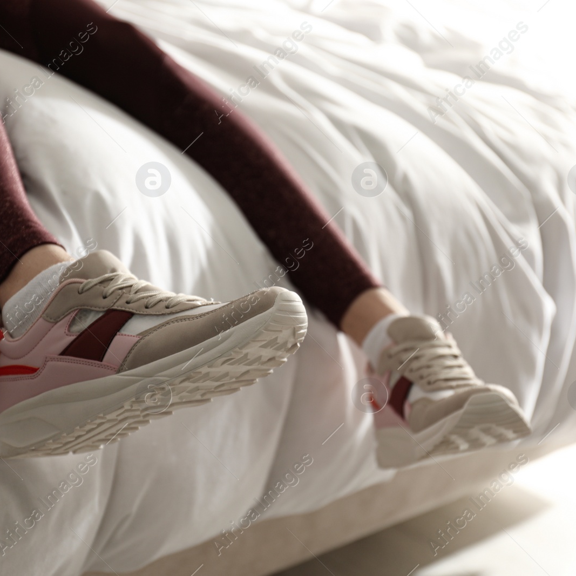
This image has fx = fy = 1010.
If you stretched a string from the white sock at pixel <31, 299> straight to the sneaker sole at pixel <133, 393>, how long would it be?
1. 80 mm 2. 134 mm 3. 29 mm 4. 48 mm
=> 2
